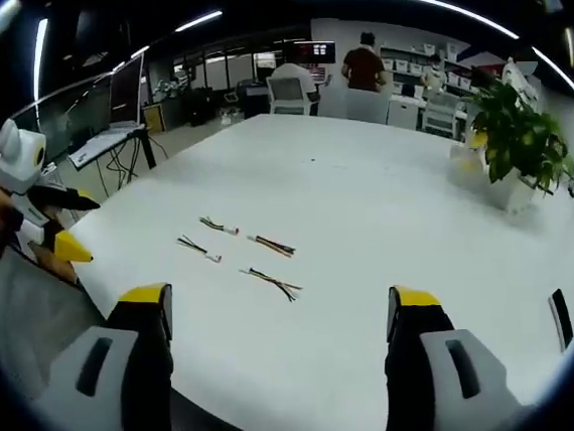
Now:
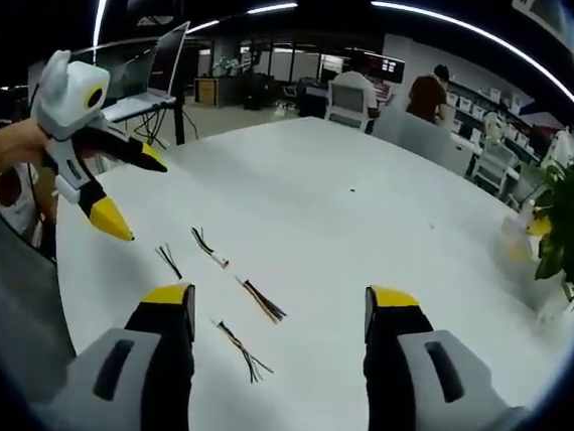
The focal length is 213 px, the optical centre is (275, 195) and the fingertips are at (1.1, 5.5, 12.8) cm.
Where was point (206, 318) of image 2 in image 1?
[237, 270]
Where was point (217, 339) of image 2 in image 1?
[251, 282]
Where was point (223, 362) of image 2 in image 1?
[262, 294]
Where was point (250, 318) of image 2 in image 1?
[271, 259]
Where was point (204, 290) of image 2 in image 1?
[229, 253]
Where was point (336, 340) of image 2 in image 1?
[345, 257]
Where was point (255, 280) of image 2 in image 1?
[262, 234]
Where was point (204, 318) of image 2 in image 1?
[235, 270]
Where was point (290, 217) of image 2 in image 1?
[272, 189]
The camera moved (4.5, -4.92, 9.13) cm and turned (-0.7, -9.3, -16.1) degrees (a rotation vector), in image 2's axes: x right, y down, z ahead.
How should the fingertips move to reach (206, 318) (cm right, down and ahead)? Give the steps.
Match in image 1: (237, 270)
Lens distortion: too large to triangulate
Depth by eye ≈ 20.5 cm
Right of the camera ≈ -7.8 cm
Down from the camera ≈ 14.2 cm
Offset = (right, down, depth) - fingertips = (-7.8, 14.2, 20.5) - (1.1, 5.5, 12.8) = (-8.9, 8.7, 7.7) cm
If I closed now, would that point be between the fingertips? no
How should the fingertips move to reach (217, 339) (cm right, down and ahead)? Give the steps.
Match in image 1: (251, 282)
Lens distortion: too large to triangulate
Depth by eye ≈ 18.5 cm
Right of the camera ≈ -6.3 cm
Down from the camera ≈ 15.7 cm
Offset = (right, down, depth) - fingertips = (-6.3, 15.7, 18.5) - (1.1, 5.5, 12.8) = (-7.4, 10.2, 5.7) cm
If I closed now, would that point be between the fingertips? no
